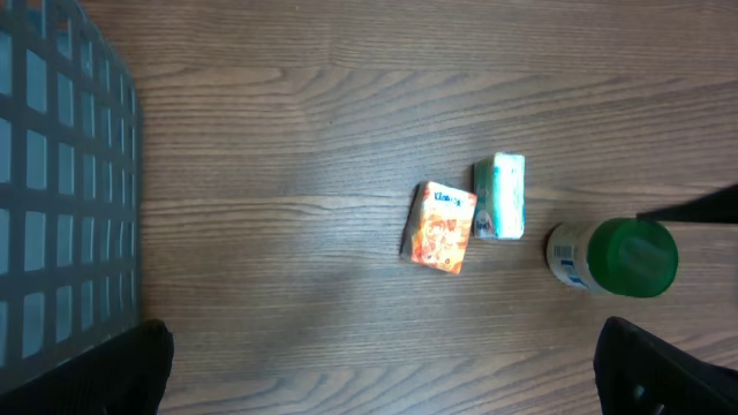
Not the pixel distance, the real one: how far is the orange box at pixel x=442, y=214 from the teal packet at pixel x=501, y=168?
2.5 inches
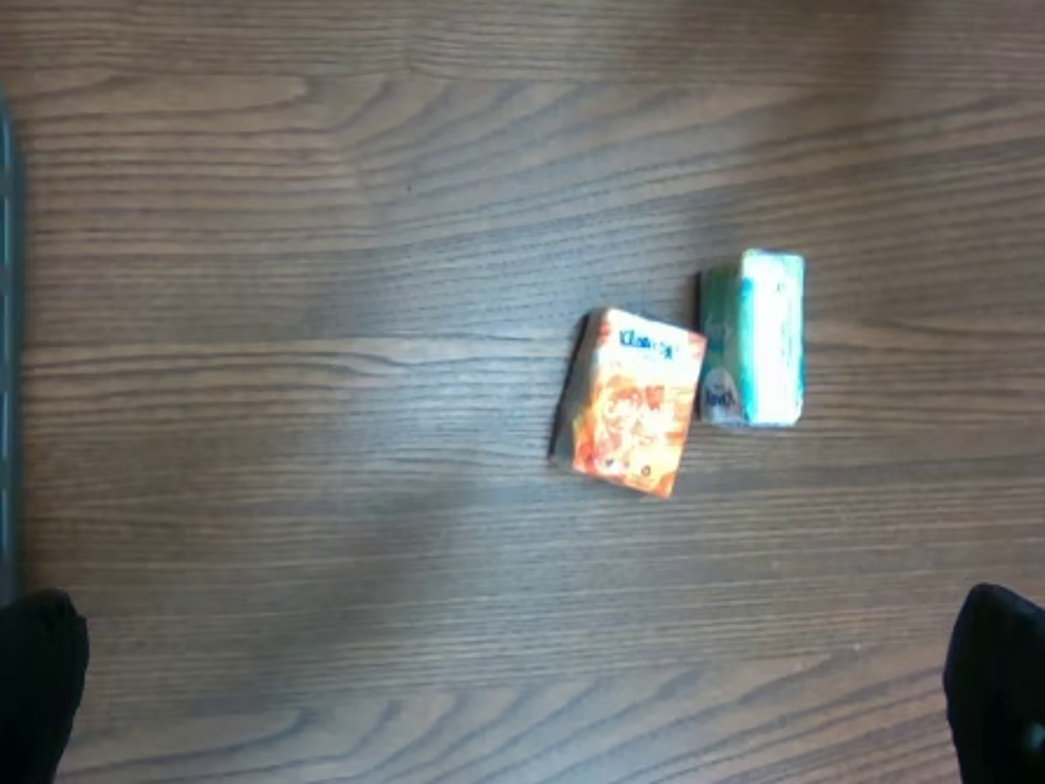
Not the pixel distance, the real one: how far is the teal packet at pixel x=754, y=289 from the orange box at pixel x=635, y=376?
2.5 inches
